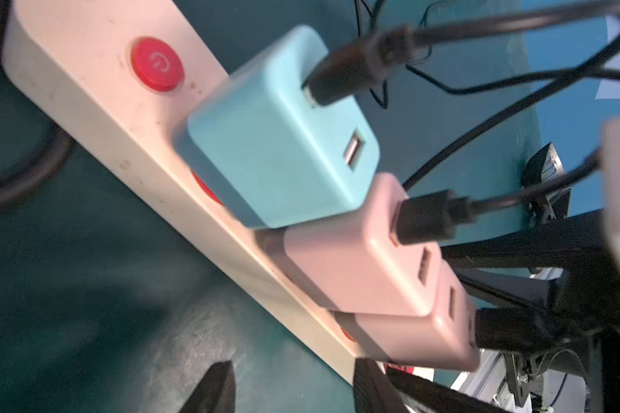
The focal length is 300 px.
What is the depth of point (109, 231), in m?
0.11
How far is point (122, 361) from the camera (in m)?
0.11
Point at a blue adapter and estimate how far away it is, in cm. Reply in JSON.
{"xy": [275, 133], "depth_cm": 7.6}
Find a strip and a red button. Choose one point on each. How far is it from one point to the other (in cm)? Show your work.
Strip: at (93, 55), depth: about 8.2 cm
Red button: at (157, 63), depth: about 9.1 cm
Gap across the image: about 1.3 cm
Depth gap = 9.1 - 8.2 = 0.9 cm
Distance = sqrt(gap across the image^2 + depth gap^2) = sqrt(1.3^2 + 0.9^2) = 1.6 cm
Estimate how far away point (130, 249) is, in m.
0.11
